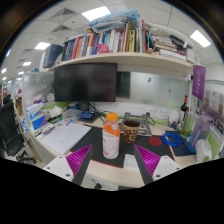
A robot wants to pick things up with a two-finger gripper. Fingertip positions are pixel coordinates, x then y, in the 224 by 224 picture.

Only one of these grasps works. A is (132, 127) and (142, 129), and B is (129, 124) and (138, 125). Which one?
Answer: A

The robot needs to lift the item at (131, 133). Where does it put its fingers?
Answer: [[121, 130], [139, 132]]

